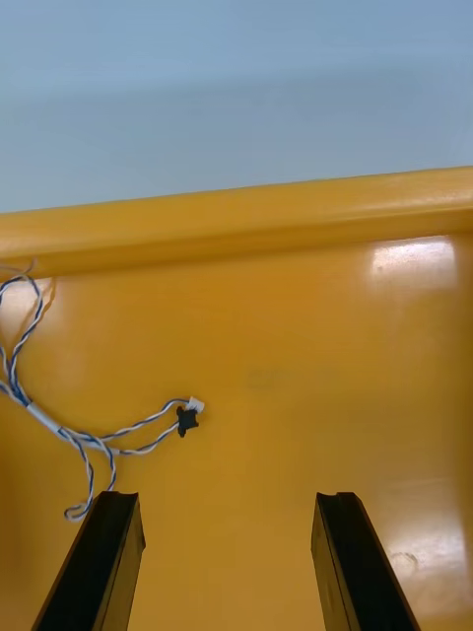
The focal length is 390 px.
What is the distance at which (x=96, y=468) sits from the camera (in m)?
0.21

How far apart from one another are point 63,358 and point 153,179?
103mm

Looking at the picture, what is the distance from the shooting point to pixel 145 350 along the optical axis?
0.662 feet

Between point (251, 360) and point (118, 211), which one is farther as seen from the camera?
point (251, 360)

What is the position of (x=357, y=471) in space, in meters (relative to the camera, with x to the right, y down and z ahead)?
(0.070, 0.085, 0.211)

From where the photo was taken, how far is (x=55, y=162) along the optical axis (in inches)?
7.71

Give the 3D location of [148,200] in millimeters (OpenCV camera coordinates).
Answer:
(-28, -41, 137)

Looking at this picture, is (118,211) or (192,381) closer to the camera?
(118,211)

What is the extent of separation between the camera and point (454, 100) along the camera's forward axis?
202 millimetres

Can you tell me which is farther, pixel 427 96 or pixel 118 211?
pixel 427 96

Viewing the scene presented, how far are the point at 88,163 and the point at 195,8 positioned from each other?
0.10 m

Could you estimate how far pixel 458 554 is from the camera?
0.22 metres

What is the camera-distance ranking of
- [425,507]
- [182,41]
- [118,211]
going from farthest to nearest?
1. [425,507]
2. [182,41]
3. [118,211]

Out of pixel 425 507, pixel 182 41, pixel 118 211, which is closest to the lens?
pixel 118 211

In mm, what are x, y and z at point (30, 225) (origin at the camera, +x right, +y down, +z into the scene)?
(-70, -32, 136)

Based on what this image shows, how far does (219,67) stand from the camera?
0.20 m

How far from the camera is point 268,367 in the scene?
20.4 centimetres

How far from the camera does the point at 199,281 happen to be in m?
0.20

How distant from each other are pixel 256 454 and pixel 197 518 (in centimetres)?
4.8

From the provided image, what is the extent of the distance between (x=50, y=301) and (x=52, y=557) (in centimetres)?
14.0

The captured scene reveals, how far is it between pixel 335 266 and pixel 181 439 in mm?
121

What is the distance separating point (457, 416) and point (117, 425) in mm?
184

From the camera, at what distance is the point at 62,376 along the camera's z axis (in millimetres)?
202
